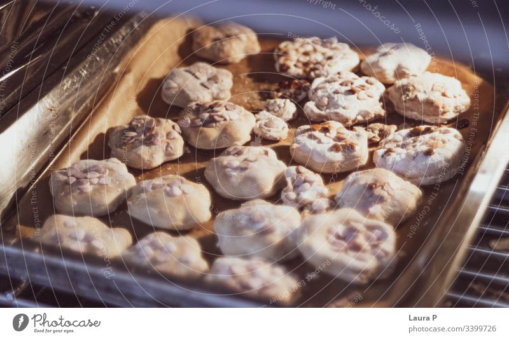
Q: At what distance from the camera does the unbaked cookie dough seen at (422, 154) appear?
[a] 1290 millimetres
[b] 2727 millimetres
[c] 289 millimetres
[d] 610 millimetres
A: d
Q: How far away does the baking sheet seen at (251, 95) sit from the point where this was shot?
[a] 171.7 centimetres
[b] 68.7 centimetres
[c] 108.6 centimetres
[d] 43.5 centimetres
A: b
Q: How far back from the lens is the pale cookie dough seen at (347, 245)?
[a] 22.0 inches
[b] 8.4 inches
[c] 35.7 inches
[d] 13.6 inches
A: a
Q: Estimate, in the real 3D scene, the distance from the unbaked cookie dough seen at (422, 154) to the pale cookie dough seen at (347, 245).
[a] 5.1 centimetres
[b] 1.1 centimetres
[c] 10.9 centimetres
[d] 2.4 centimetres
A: c
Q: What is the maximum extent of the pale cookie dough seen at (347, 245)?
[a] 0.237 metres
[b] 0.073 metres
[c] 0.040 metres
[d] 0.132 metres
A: b
